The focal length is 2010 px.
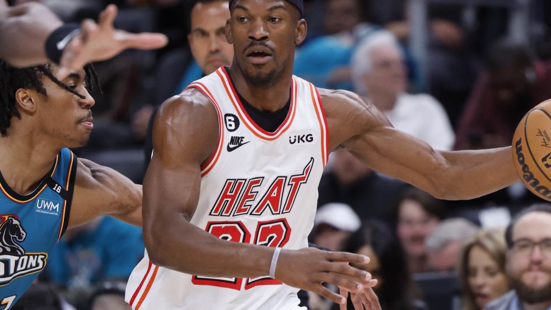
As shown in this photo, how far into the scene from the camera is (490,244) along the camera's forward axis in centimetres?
1301

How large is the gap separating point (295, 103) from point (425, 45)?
9111 mm

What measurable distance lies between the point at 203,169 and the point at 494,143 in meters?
8.12

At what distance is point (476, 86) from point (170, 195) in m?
9.86

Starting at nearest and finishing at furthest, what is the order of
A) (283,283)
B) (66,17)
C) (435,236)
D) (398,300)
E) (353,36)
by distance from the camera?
(283,283) → (398,300) → (435,236) → (353,36) → (66,17)

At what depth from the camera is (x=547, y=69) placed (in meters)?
16.9

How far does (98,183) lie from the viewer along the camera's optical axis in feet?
31.1

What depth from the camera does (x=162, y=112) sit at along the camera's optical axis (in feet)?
27.3

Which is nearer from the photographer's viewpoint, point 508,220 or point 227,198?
point 227,198

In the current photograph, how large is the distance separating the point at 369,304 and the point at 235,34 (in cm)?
152

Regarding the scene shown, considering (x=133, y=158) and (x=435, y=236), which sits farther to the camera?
(x=133, y=158)

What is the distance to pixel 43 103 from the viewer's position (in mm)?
9192

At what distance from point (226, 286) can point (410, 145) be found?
130 centimetres

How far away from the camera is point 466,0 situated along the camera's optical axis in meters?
18.6

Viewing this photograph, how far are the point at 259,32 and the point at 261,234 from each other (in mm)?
874

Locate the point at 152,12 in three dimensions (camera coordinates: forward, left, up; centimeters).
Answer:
(2220, 137, 158)

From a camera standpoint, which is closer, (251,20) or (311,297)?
(251,20)

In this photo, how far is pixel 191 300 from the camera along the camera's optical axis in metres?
8.60

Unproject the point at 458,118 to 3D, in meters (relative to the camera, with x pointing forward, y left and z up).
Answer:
(18.68, -1.71, 0.34)

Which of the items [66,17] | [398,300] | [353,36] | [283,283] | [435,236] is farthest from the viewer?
[66,17]

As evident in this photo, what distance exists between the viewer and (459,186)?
937 cm

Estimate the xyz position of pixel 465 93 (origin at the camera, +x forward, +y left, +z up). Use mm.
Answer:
(18885, -1787, 583)

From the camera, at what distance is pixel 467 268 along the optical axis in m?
13.0
